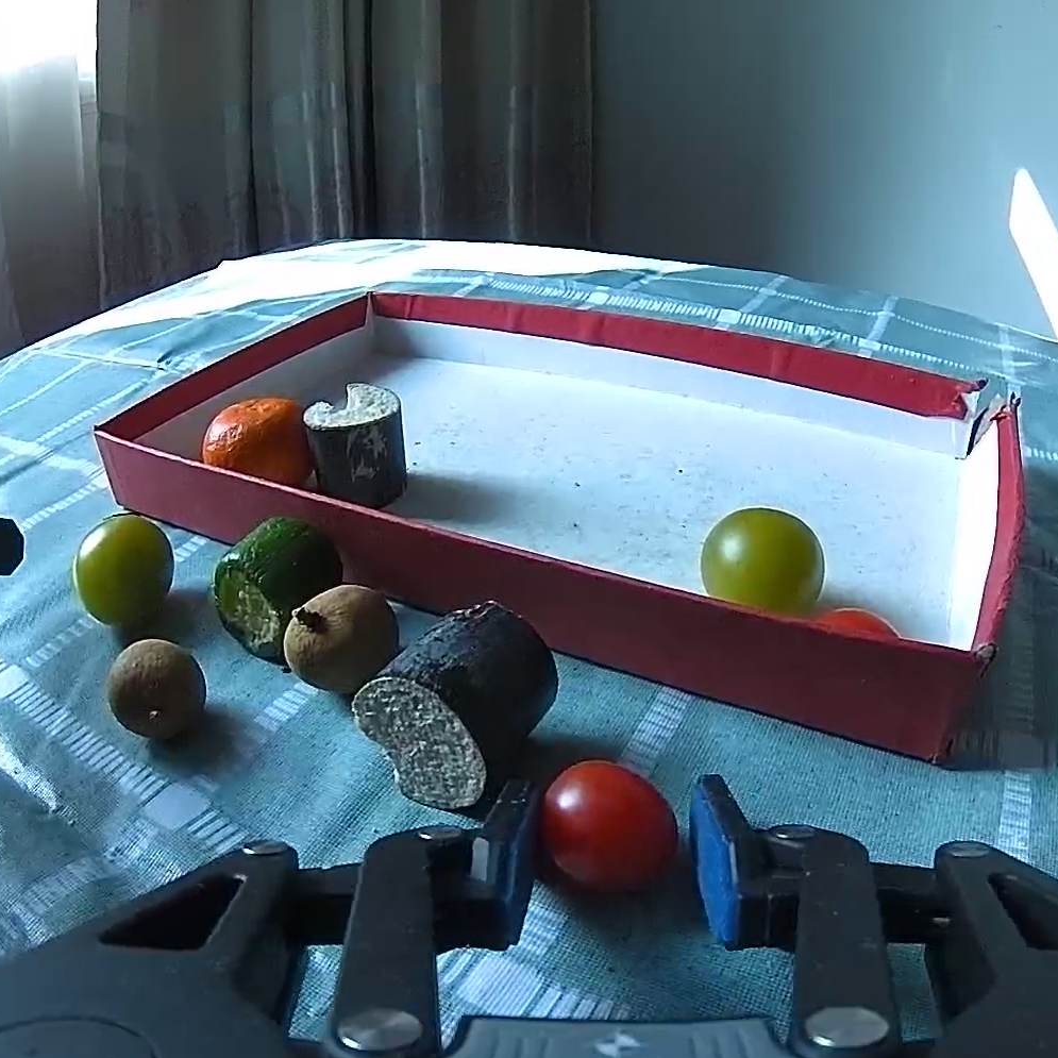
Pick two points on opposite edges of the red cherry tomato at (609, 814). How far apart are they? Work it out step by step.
True size ≈ 2.6 cm
Opposite edges: (609, 760), (609, 893)
Size in pixels = 893 − 760 = 133 px
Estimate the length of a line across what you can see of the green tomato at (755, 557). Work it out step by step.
True size ≈ 3.4 cm
Opposite edges: (701, 546), (824, 571)
Size in pixels = √((824 − 701)² + (571 − 546)²) = 126 px
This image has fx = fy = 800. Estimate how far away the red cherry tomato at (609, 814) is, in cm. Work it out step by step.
Depth = focal length × true size / size in pixels = 800 × 2.6 / 133 = 15.6 cm
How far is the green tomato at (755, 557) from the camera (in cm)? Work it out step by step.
Depth = focal length × true size / size in pixels = 800 × 3.4 / 126 = 21.6 cm
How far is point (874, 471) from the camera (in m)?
0.304
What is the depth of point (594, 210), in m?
1.285
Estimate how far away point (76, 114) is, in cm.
65.2
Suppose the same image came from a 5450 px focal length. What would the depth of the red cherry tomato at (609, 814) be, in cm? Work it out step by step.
Depth = focal length × true size / size in pixels = 5450 × 2.6 / 133 = 106.5 cm
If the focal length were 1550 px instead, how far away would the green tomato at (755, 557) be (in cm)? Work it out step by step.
Depth = focal length × true size / size in pixels = 1550 × 3.4 / 126 = 41.8 cm
